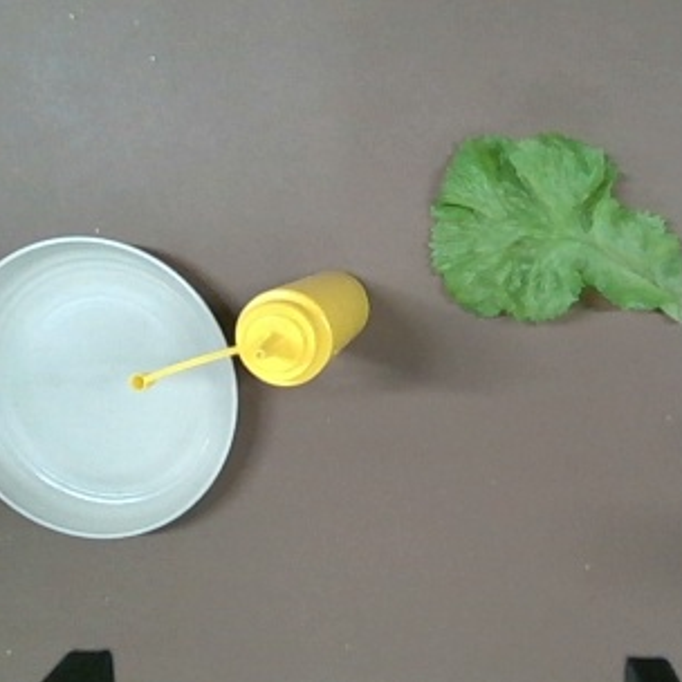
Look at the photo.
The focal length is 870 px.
> which is narrower irl: the white plate near 102,458 or the leaf?
[A] the leaf [B] the white plate
[A]
> In the image, does the white plate near 102,458 appear up or down from the leaf?
[A] down [B] up
[A]
> The leaf stays put; if you carried the white plate near 102,458 there, would you move it right or left across the image?
[A] right [B] left
[A]
